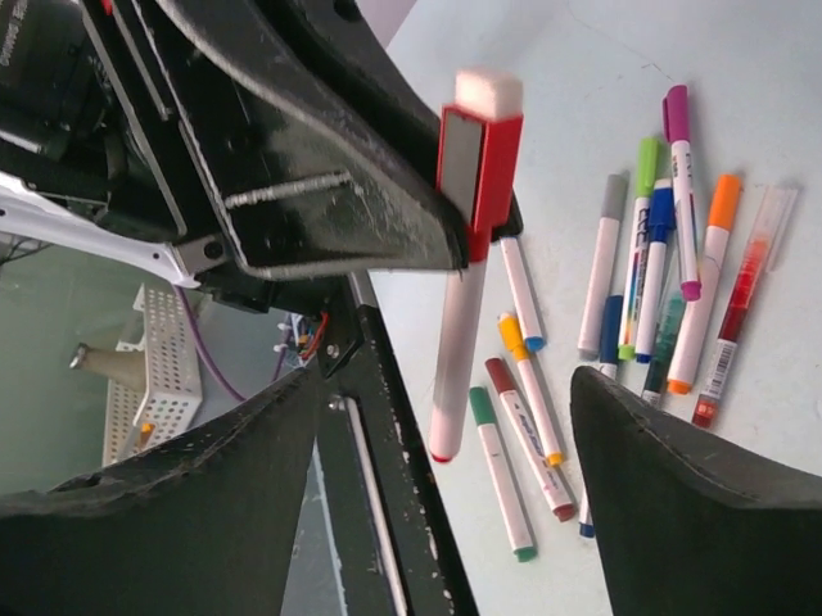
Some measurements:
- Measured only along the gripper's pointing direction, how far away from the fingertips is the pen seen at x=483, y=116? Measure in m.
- 0.014 metres
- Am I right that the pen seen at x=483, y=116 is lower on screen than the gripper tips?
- no
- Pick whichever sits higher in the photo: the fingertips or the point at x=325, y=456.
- the fingertips
